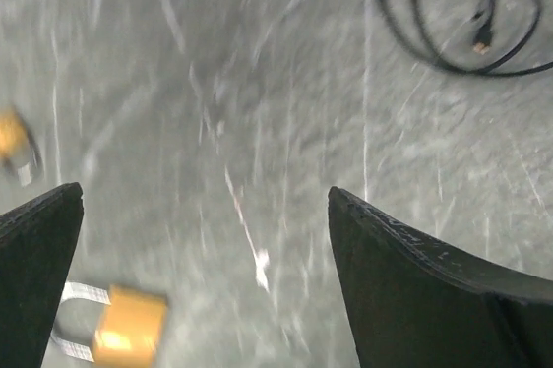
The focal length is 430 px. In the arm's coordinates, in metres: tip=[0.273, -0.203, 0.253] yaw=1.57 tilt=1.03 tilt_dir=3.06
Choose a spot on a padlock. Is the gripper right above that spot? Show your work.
Padlock: pixel (122, 347)
Where the gripper would land: (179, 199)
Offset right in the image ≈ -0.045 m
Offset up in the image ≈ -0.123 m
Image right, in the arm's axes = (cos(yaw), sin(yaw)) = (cos(1.57), sin(1.57)) = (0.001, 1.000)
Image up, in the arm's axes = (-sin(yaw), cos(yaw)) = (-1.000, 0.001)
Move = offset right × image right + offset up × image up = -0.045 × (0.001, 1.000) + (-0.123) × (-1.000, 0.001) = (0.123, -0.045) m
Target = tip + move = (0.273, -0.203) + (0.123, -0.045) = (0.396, -0.248) m
Length of the move = √(0.123² + (-0.045)²) = 0.131 m
Lined up (within 0.02 m)? 0.131 ≥ 0.02, so no
